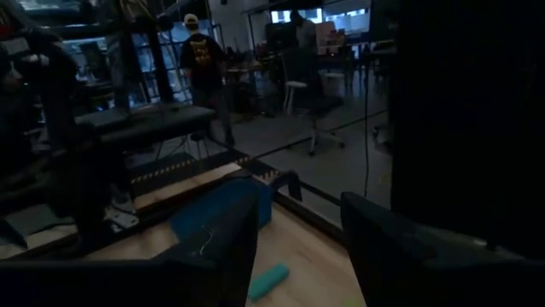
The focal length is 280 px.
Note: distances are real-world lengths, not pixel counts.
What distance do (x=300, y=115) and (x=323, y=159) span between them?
0.547 metres

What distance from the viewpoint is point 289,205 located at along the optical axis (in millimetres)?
620

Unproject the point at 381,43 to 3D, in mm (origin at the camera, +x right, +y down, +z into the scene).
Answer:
(1105, -1162, 2867)

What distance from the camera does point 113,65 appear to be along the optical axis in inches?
39.47

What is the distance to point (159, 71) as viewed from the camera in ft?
3.998

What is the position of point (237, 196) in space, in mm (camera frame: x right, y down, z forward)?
(-87, 96, 639)

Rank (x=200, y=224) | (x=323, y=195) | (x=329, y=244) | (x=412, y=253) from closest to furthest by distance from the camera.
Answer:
(x=412, y=253) < (x=329, y=244) < (x=200, y=224) < (x=323, y=195)

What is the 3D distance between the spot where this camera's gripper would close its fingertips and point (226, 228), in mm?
44

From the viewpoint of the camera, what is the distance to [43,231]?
63.8 cm

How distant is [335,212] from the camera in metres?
2.001

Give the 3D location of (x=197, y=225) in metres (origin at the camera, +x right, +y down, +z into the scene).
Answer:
(-0.154, 0.142, 0.555)

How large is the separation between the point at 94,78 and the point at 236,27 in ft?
9.446

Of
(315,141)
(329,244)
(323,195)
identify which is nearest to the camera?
(329,244)

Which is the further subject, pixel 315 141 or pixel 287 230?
pixel 315 141

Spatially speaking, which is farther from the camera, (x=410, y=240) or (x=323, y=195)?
(x=323, y=195)

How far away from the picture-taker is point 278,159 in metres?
3.023

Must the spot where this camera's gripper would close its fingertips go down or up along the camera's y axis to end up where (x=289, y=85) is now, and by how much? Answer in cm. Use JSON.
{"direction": "up", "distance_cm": 72.5}

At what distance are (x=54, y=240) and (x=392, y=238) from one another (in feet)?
2.391

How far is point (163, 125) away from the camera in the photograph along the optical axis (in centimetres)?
91.1

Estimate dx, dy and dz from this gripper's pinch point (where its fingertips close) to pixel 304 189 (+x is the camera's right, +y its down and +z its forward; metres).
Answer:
(0.240, 0.277, 2.246)

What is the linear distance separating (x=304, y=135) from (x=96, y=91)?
255.4 cm

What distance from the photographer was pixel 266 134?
387.0cm

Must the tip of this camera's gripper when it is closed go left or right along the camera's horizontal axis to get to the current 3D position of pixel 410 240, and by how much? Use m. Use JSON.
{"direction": "right", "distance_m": 0.023}

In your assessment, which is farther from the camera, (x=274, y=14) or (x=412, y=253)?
(x=274, y=14)

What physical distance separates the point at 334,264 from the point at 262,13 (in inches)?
216.76

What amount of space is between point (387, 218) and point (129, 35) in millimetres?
1003

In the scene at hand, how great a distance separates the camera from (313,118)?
3038 millimetres
